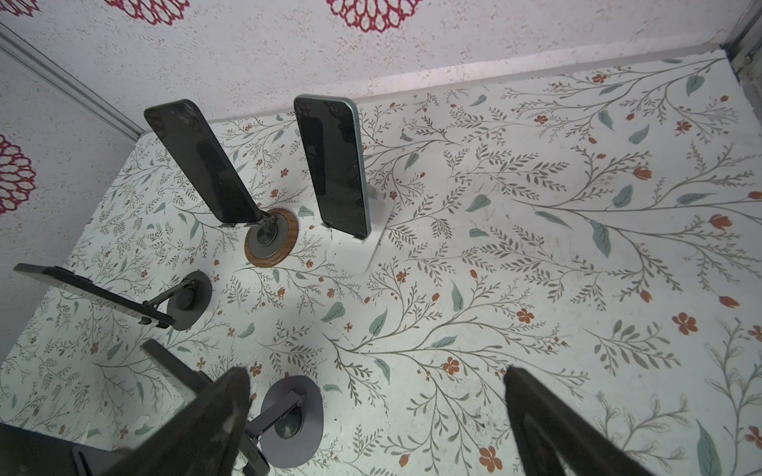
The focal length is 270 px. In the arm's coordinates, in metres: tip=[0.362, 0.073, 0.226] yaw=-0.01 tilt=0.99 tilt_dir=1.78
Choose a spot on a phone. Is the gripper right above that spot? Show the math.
Phone: at (326, 116)
Going straight down, the gripper lands at: (440, 380)
Gap right in the image: about -0.062 m
Gap up in the image: about 0.199 m
Image right, in the arm's axes = (cos(yaw), sin(yaw)) = (cos(-0.01), sin(-0.01)) = (1.000, -0.010)
Image up, in the arm's axes = (-sin(yaw), cos(yaw)) = (0.010, 1.000)
Move = gap right * image right + gap up * image up = -0.062 * (1.000, -0.010) + 0.199 * (0.010, 1.000) = (-0.060, 0.200) m
New position = tip + move = (0.362, 0.073) + (-0.060, 0.200) = (0.302, 0.273) m
Distance to move = sqrt((-0.060)^2 + 0.200^2) = 0.209 m
Lined up (within 0.02 m)? 0.209 >= 0.02, so no
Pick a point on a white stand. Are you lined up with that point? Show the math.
White stand: at (350, 252)
Going straight down, the gripper lands at: (440, 380)
Gap right in the image: about -0.102 m
Gap up in the image: about 0.144 m
Image right, in the arm's axes = (cos(yaw), sin(yaw)) = (cos(-0.01), sin(-0.01)) = (1.000, -0.010)
Image up, in the arm's axes = (-sin(yaw), cos(yaw)) = (0.010, 1.000)
Move = gap right * image right + gap up * image up = -0.102 * (1.000, -0.010) + 0.144 * (0.010, 1.000) = (-0.101, 0.145) m
New position = tip + move = (0.362, 0.073) + (-0.101, 0.145) = (0.261, 0.218) m
Distance to move = sqrt((-0.101)^2 + 0.145^2) = 0.177 m
Lined up (within 0.02 m)? 0.177 >= 0.02, so no
